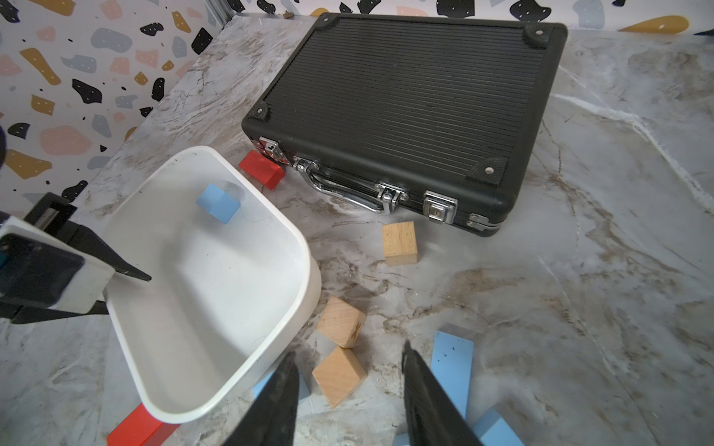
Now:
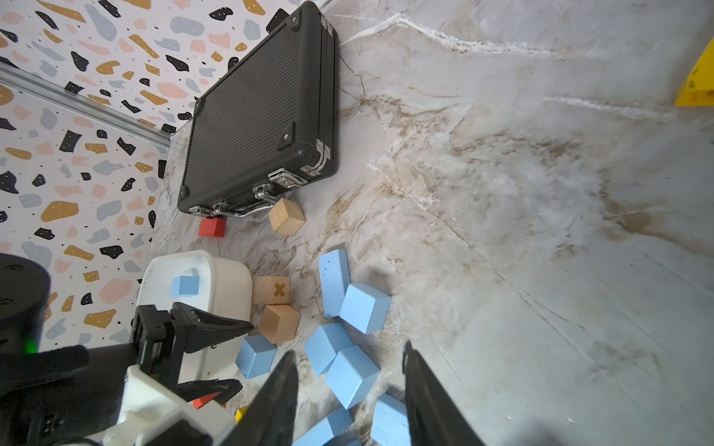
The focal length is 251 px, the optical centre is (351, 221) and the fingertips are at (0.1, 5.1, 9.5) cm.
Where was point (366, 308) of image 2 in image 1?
out of view
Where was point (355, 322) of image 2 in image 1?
out of view
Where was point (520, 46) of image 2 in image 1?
out of view
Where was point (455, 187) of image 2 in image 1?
[668, 376]
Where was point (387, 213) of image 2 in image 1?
[551, 338]
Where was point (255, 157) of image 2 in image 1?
[415, 157]
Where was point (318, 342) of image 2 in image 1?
out of view
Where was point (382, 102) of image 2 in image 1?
[584, 200]
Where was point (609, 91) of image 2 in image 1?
out of view
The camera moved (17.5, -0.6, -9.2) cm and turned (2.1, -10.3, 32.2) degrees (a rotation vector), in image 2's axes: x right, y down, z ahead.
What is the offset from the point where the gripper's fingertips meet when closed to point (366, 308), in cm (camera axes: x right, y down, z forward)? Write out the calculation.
In image 1: out of view, so can't triangulate
Depth by eye ≈ 21.2 cm
Right of the camera ≈ 1.3 cm
Down from the camera ≈ 6.9 cm
Offset = (right, down, depth) − fingertips = (1.3, 6.9, 21.2) − (0.1, 5.1, 9.5) = (1.2, 1.8, 11.7) cm
Between the fingers? no
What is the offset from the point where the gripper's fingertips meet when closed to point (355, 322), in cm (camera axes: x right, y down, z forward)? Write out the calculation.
In image 1: out of view, so can't triangulate
Depth by eye ≈ 21.6 cm
Right of the camera ≈ 0.4 cm
Down from the camera ≈ 8.1 cm
Offset = (right, down, depth) − fingertips = (0.4, 8.1, 21.6) − (0.1, 5.1, 9.5) = (0.3, 3.0, 12.1) cm
Between the fingers? no
